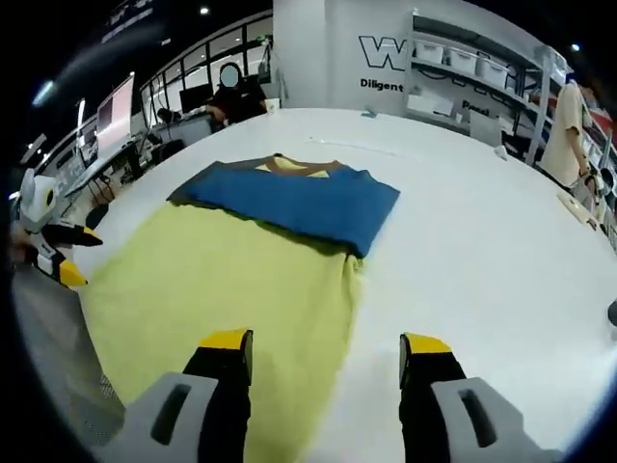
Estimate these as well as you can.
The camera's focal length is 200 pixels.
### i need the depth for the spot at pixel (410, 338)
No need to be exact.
Approx. 4 inches

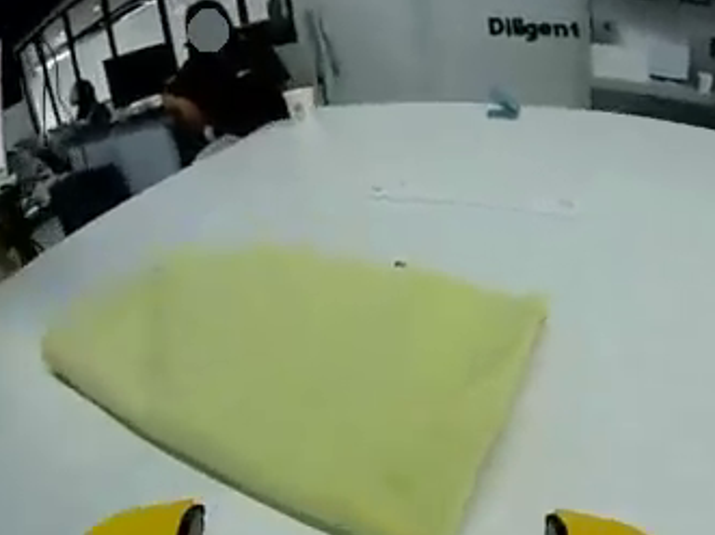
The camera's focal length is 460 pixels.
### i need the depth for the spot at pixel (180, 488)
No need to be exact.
Approx. 9 inches

